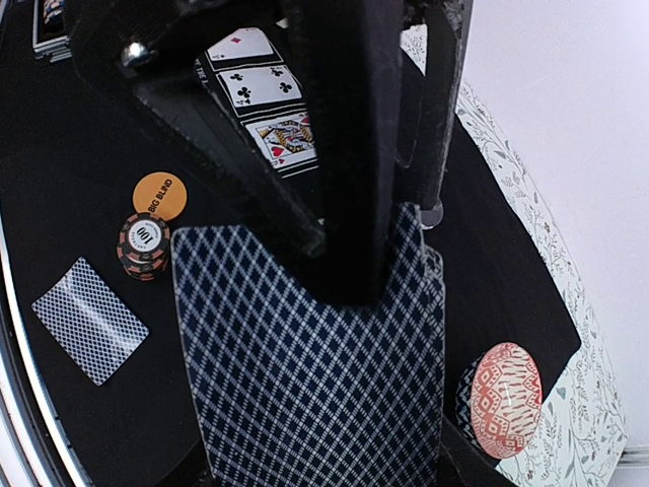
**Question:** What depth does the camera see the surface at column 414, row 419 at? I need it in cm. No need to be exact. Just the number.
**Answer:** 7

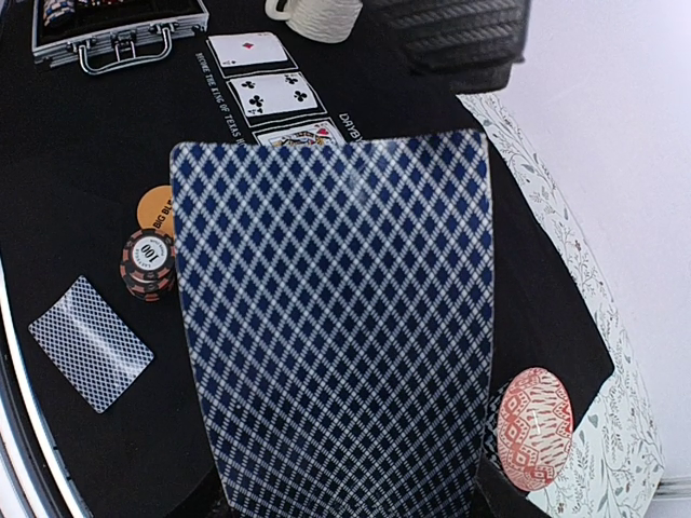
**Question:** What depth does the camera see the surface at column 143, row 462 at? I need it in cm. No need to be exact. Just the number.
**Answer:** 20

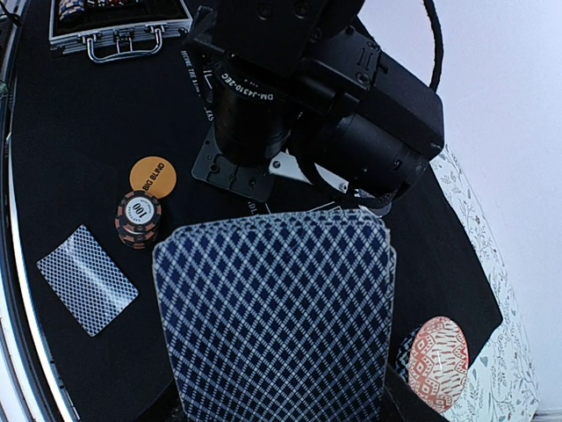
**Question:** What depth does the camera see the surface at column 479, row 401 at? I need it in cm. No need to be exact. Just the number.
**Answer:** 35

